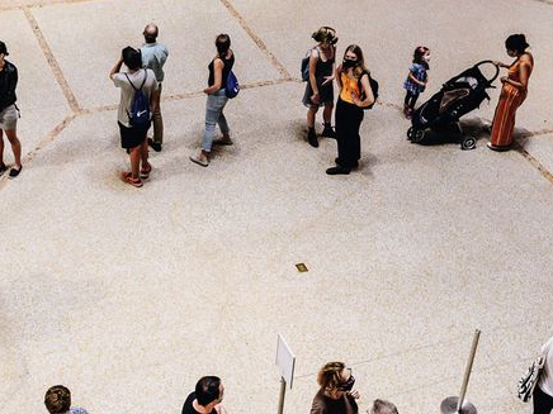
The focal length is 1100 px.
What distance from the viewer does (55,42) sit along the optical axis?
12.9 metres

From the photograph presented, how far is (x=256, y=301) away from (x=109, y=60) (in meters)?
4.39

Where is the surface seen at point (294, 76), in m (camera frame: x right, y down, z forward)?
(0.21, -1.52, 12.79)

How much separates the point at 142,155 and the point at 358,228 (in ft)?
7.10

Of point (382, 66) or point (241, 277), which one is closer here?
point (241, 277)

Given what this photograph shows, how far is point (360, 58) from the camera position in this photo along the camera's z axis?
10388 millimetres

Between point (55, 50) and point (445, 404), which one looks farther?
point (55, 50)

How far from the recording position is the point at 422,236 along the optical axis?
10.6 metres

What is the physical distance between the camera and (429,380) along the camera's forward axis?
9.08 meters

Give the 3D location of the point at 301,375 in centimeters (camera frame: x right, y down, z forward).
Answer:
(18, 131, 895)

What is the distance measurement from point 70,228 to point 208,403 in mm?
3868

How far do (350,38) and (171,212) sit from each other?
418cm

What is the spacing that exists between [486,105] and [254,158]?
2.90 m

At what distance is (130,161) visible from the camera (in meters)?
11.1

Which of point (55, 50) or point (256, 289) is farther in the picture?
point (55, 50)

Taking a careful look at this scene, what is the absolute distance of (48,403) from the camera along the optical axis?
6.59m

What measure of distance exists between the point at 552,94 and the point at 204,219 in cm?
483

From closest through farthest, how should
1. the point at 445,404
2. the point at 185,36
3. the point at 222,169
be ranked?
the point at 445,404, the point at 222,169, the point at 185,36

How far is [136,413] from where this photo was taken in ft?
27.7

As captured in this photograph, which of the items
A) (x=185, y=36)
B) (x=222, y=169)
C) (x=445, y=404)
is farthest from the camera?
(x=185, y=36)

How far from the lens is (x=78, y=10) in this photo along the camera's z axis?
1362cm

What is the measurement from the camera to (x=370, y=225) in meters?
10.7

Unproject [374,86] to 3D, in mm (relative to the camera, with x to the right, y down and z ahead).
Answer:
(946, -1177, 10802)
